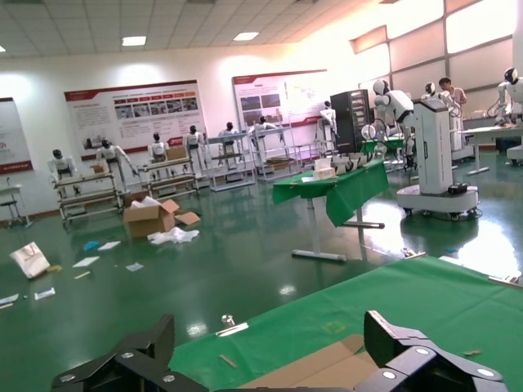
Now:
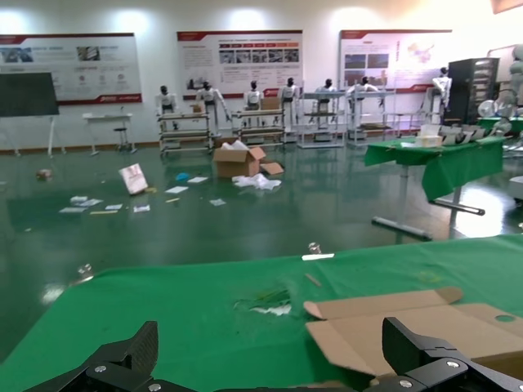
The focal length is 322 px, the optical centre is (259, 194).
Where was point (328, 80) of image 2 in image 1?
[229, 123]
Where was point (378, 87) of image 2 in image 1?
[276, 124]
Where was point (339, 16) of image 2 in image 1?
[229, 64]
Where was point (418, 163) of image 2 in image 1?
[320, 195]
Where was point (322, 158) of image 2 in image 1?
[237, 198]
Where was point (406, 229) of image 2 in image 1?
[323, 256]
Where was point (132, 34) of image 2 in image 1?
[11, 99]
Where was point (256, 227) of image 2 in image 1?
[179, 286]
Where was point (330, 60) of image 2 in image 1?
[228, 105]
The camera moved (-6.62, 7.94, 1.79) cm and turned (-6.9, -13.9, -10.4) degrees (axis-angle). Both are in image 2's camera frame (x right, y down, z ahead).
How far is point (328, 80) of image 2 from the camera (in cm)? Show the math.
In image 1: (229, 123)
Lens distortion: small
With the camera's turn undone = (229, 123) rotated by (6.9, 13.9, 10.4) degrees = (325, 83)
Disparity in x = 325 − 328 = -3 px, too small to triangulate
Depth ≈ 790.5 cm
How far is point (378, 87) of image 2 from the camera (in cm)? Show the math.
In image 1: (276, 124)
Lens distortion: small
With the camera's turn undone = (276, 124) rotated by (6.9, 13.9, 10.4) degrees = (376, 90)
Disparity in y = 90 − 87 = 3 px, too small to triangulate
Depth ≈ 793.8 cm
